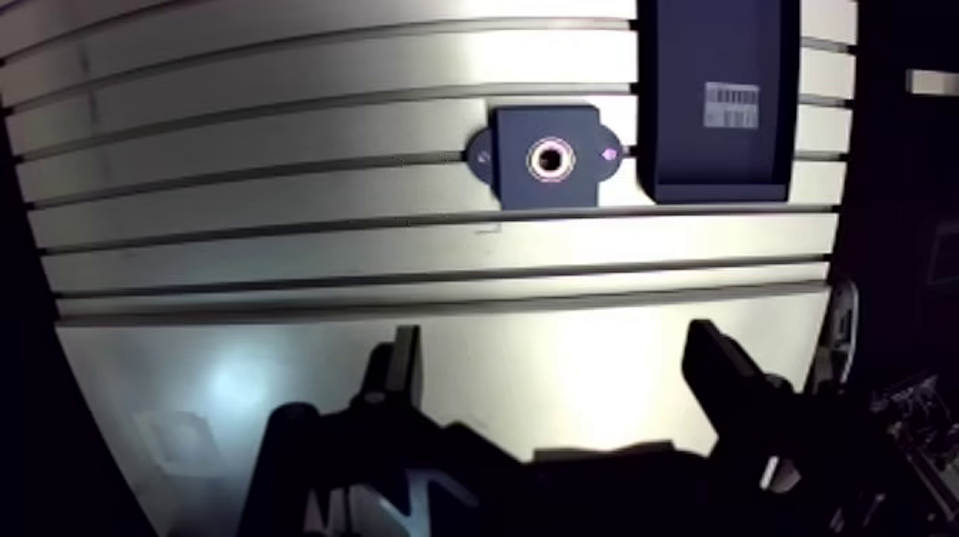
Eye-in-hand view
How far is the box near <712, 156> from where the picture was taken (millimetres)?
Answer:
401 mm.
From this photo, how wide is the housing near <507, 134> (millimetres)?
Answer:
77 mm.
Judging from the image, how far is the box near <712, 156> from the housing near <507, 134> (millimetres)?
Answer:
172 mm.
